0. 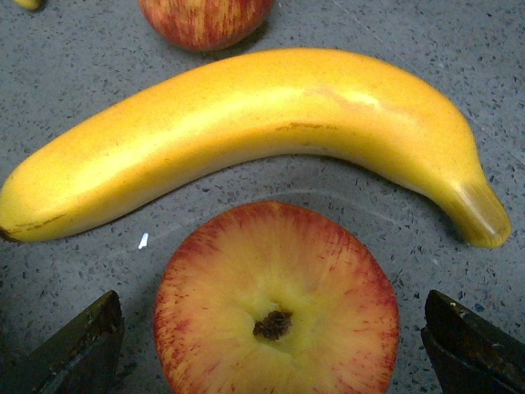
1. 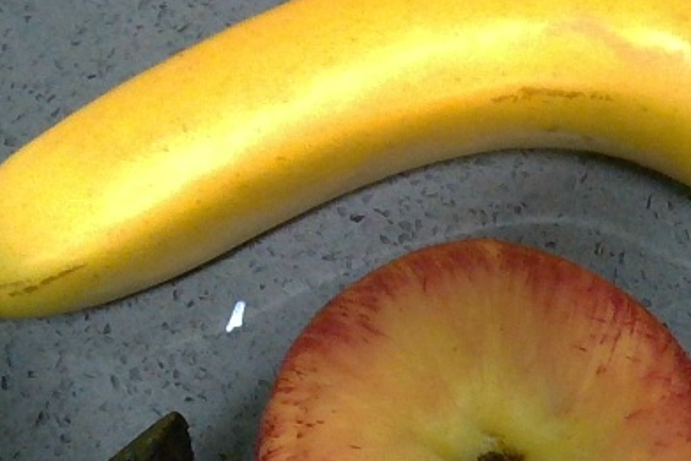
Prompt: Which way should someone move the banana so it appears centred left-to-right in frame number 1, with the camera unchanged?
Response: Left.

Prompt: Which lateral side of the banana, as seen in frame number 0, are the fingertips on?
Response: Left.

